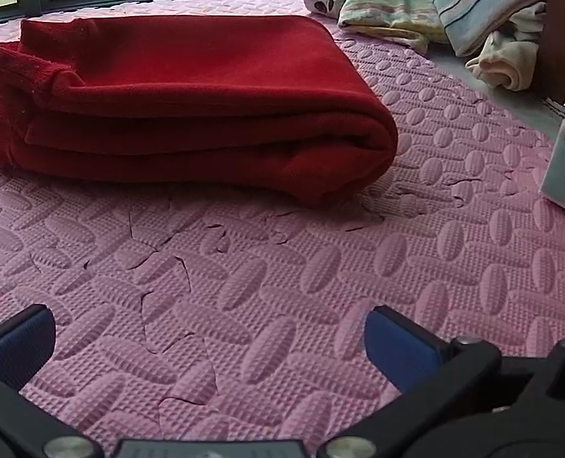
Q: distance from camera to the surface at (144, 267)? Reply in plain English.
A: The camera sees the surface at (144, 267) at a depth of 21.5 centimetres.
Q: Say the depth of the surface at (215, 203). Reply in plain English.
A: The range from the camera to the surface at (215, 203) is 25.7 centimetres.
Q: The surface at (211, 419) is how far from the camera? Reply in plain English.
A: The depth of the surface at (211, 419) is 15.6 centimetres.
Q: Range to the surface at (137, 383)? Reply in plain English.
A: The surface at (137, 383) lies at roughly 16.5 centimetres from the camera.
